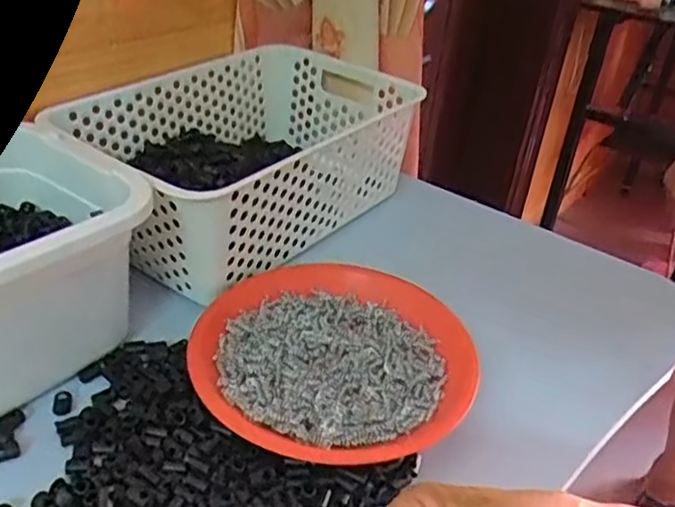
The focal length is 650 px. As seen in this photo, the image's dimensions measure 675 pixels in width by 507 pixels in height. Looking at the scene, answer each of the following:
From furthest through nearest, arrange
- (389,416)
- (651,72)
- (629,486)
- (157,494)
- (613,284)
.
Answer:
(651,72), (629,486), (613,284), (389,416), (157,494)

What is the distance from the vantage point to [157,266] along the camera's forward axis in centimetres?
51.4

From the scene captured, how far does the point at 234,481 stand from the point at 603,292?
16.14 inches

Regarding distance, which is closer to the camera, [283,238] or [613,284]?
[283,238]

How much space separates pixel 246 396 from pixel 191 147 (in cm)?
28.0

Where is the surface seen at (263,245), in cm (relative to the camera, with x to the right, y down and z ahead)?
(-6.0, -0.7, 52.7)

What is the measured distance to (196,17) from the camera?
0.650 m

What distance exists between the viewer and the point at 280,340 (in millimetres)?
470

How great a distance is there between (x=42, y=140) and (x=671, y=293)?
0.549 m

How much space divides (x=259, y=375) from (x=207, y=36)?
1.251ft

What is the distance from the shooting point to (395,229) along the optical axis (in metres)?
0.677

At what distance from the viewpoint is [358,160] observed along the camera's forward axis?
23.49 inches

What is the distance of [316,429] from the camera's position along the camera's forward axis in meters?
0.411

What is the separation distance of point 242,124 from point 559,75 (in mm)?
1021

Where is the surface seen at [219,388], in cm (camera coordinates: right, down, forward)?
(-7.6, 8.8, 42.4)

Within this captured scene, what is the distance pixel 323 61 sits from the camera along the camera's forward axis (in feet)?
2.265

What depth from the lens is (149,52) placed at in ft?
2.263

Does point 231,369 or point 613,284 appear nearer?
point 231,369

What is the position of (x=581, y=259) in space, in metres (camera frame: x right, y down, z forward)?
(0.230, 0.005, 0.615)

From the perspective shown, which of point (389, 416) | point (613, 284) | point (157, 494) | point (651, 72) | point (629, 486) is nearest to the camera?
point (157, 494)

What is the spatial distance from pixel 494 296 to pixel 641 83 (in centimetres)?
96.0

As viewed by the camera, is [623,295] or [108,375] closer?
[108,375]

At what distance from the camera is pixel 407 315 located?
19.91 inches
